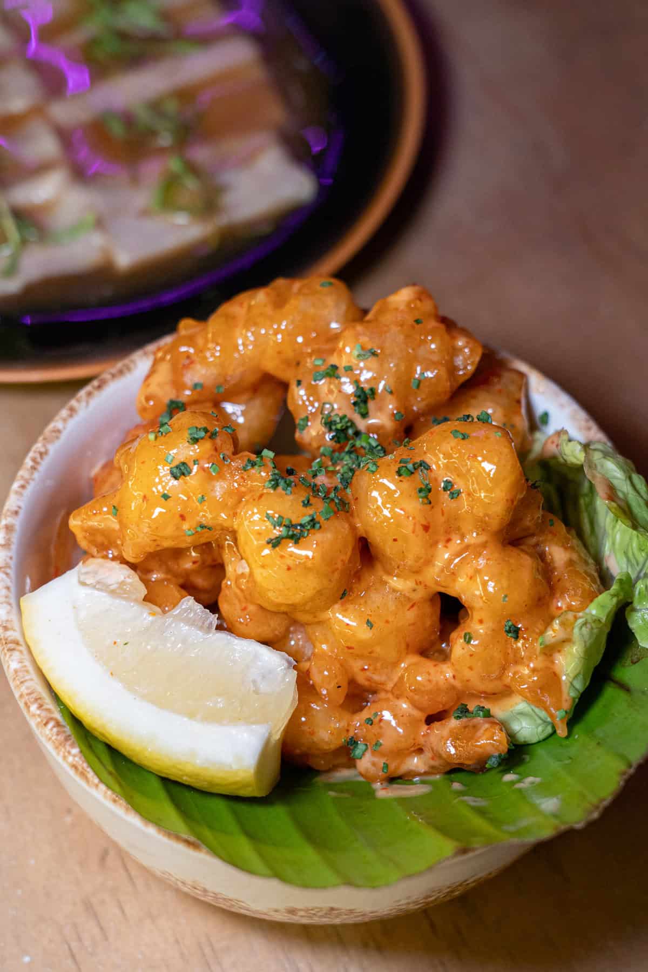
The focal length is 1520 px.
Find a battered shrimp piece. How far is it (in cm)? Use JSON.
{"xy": [246, 343], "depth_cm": 33.9}
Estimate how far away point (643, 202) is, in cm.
49.8
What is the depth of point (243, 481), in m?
0.307
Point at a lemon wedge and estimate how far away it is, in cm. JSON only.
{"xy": [162, 679], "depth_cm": 29.9}
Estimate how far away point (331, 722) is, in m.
0.307
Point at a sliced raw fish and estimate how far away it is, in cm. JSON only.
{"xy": [153, 82], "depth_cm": 50.4}
